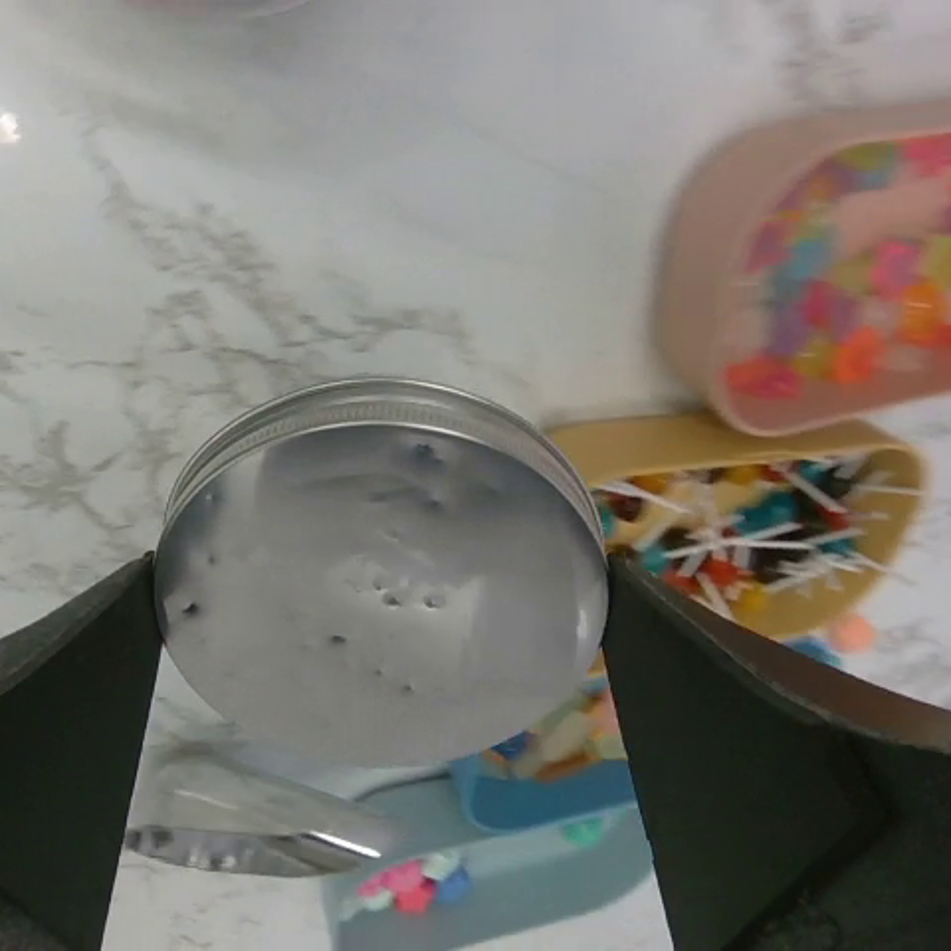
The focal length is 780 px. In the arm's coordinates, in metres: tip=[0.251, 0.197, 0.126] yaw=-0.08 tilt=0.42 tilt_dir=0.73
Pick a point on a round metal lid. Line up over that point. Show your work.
Round metal lid: pixel (357, 535)
Where the gripper would land: (382, 585)
Offset right in the image ~ -0.005 m
Offset up in the image ~ 0.016 m
Image right, in the arm's axes = (cos(yaw), sin(yaw)) = (cos(-0.08), sin(-0.08)) = (0.997, -0.080)
Image up, in the arm's axes = (-sin(yaw), cos(yaw)) = (0.080, 0.997)
Move = offset right * image right + offset up * image up = -0.005 * (0.997, -0.080) + 0.016 * (0.080, 0.997) = (-0.004, 0.016) m
New position = tip + move = (0.251, 0.197) + (-0.004, 0.016) = (0.247, 0.213) m
Length of the move = sqrt((-0.004)**2 + 0.016**2) = 0.016 m
Lined up already (within 0.02 m)? 0.016 < 0.02, so yes
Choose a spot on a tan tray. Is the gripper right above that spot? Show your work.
Tan tray: pixel (753, 440)
Where the gripper would land: (382, 585)
Offset right in the image ~ 0.171 m
Offset up in the image ~ -0.047 m (measured in the arm's xy plane; from this camera angle, the point appears above the landing spot)
Image right, in the arm's axes = (cos(yaw), sin(yaw)) = (cos(-0.08), sin(-0.08)) = (0.997, -0.080)
Image up, in the arm's axes = (-sin(yaw), cos(yaw)) = (0.080, 0.997)
Move = offset right * image right + offset up * image up = 0.171 * (0.997, -0.080) + (-0.047) * (0.080, 0.997) = (0.167, -0.061) m
New position = tip + move = (0.251, 0.197) + (0.167, -0.061) = (0.418, 0.136) m
Length of the move = sqrt(0.167**2 + (-0.061)**2) = 0.178 m
Lined up (within 0.02 m)? 0.178 >= 0.02, so no
